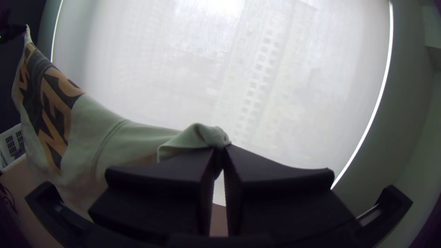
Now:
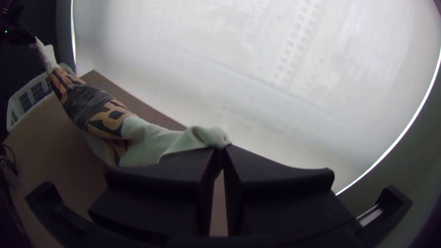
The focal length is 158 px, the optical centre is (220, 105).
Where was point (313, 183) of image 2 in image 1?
on the gripper
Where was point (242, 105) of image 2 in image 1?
hidden
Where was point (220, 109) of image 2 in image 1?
hidden
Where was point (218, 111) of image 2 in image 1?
hidden
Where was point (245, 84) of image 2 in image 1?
hidden
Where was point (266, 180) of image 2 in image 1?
on the gripper
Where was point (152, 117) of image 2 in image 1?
hidden
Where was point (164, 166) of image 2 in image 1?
on the gripper
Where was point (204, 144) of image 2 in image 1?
on the gripper
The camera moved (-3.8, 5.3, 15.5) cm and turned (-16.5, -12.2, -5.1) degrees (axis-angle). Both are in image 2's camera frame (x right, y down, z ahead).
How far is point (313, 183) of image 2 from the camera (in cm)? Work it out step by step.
Match in image 1: it moves with the camera, so can't triangulate
Depth: about 3.7 cm
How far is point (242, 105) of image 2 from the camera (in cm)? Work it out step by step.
Match in image 1: hidden, so can't triangulate
Depth: about 57.5 cm
